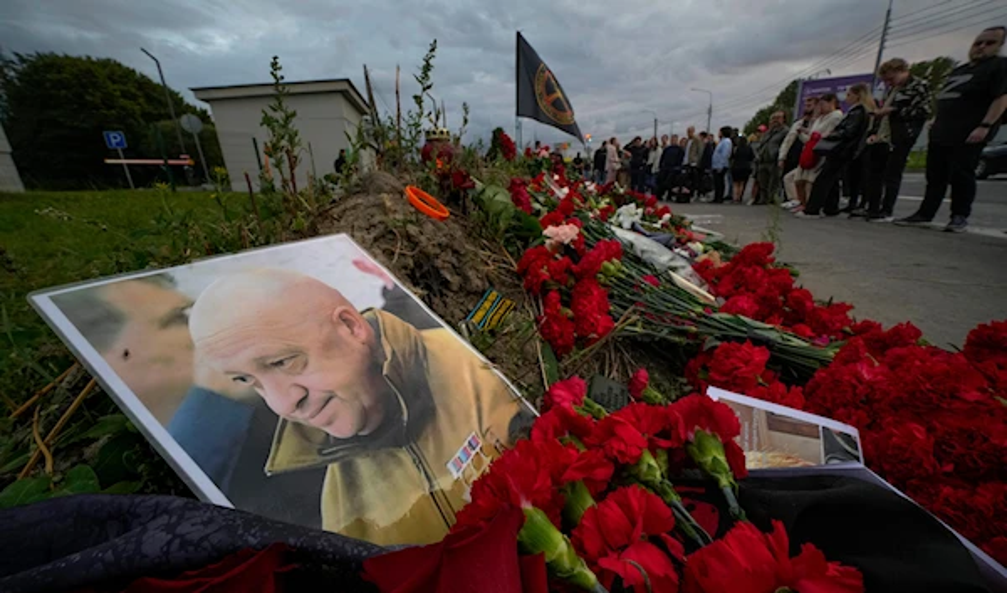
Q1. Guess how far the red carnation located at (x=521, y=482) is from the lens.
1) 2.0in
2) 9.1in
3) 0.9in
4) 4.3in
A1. 2

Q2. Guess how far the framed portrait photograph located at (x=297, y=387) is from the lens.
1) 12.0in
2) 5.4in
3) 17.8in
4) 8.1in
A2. 1

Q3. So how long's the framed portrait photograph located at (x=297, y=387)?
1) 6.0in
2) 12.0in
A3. 2

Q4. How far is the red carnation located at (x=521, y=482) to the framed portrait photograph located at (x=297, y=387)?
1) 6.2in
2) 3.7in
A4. 1

